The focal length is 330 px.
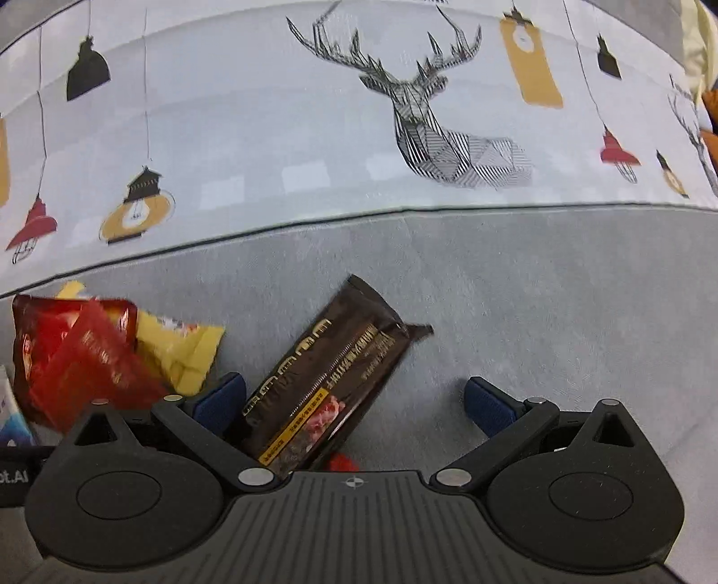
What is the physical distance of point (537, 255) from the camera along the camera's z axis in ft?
0.64

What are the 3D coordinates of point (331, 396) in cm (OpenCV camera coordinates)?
(-1.0, 3.8, 13.0)

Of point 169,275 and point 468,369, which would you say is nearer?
point 468,369

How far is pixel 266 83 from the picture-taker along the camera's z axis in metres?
0.23

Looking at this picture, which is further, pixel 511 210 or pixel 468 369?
pixel 511 210

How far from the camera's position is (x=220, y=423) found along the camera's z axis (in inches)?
4.04

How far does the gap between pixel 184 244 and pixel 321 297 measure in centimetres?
9.8

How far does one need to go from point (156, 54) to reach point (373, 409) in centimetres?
32.5

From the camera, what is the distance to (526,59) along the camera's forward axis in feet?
0.83

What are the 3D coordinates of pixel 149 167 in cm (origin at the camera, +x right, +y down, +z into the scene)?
(-16.7, -10.7, 21.8)

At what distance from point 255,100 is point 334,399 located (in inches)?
9.32

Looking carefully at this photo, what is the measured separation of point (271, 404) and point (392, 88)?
258 millimetres

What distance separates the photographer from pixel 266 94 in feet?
0.76

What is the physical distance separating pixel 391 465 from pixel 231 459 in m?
0.08

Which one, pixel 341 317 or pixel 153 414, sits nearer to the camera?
pixel 153 414

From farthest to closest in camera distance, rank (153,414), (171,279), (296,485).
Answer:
(171,279)
(153,414)
(296,485)

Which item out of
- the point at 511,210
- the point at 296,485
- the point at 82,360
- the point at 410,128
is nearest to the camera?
the point at 296,485

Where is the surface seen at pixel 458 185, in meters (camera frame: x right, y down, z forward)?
(0.074, -0.084, 0.227)

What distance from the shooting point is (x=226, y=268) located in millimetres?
180

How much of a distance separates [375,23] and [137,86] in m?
0.22

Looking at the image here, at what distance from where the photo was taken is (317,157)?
23.0cm

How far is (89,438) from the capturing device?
2.47 inches

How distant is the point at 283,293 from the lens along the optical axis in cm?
17.1
